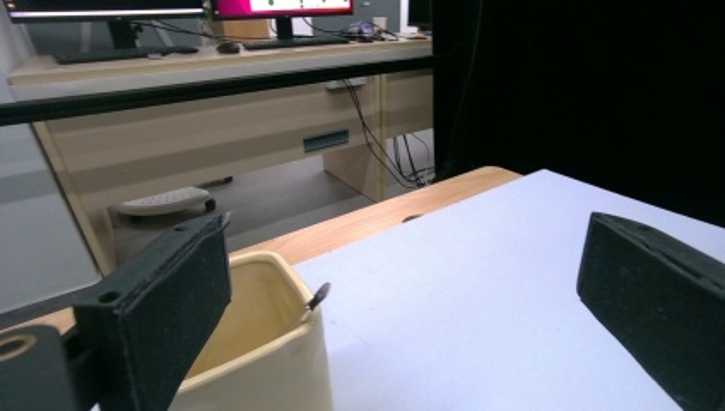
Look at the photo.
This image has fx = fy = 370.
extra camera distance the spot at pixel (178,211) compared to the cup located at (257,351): 171 centimetres
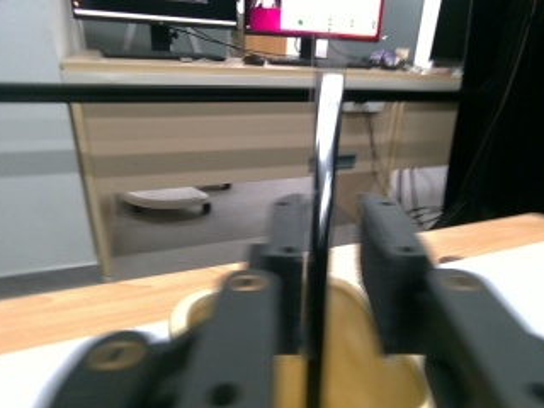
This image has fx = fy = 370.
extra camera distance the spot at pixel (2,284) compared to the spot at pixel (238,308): 120 centimetres
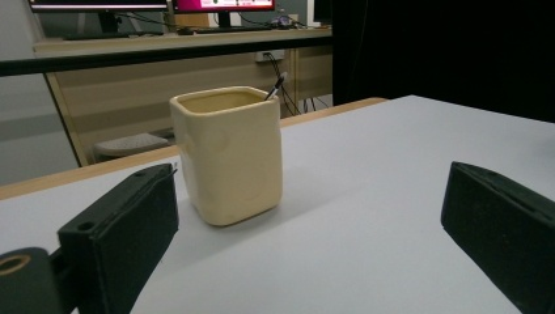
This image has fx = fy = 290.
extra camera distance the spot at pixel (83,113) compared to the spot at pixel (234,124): 100 centimetres
